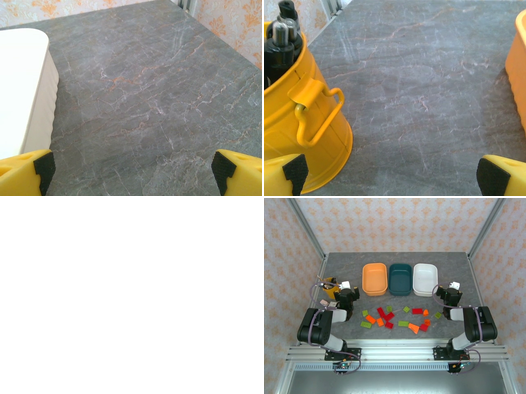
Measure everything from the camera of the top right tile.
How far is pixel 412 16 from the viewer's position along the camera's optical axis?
353mm

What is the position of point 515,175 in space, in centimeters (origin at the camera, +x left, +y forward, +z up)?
(-4.7, 7.0, -3.0)

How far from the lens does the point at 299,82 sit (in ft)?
0.318

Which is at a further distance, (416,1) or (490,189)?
(416,1)

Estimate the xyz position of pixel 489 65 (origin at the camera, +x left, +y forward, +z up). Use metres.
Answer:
(-0.130, 0.244, 0.046)

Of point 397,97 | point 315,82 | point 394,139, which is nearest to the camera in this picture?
point 315,82

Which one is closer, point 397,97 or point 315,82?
point 315,82

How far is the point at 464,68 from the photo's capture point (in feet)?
0.799

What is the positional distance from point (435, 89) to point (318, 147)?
0.152 m

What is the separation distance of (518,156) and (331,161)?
6.64 inches

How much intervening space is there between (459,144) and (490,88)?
0.292 ft

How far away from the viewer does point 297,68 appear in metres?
0.095

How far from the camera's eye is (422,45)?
0.287m

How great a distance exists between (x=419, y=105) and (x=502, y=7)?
289mm

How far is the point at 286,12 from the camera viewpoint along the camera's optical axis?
91mm

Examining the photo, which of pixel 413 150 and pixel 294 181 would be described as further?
pixel 413 150

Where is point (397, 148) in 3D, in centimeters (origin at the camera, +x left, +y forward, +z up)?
(-0.3, 17.7, -5.1)

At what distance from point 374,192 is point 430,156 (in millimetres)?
61

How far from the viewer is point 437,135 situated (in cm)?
18.3

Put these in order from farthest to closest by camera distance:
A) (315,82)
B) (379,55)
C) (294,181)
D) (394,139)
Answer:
(379,55)
(394,139)
(315,82)
(294,181)

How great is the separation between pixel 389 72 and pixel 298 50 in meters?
0.154

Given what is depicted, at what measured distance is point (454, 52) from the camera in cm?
26.7

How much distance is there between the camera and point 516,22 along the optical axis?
7.35 inches
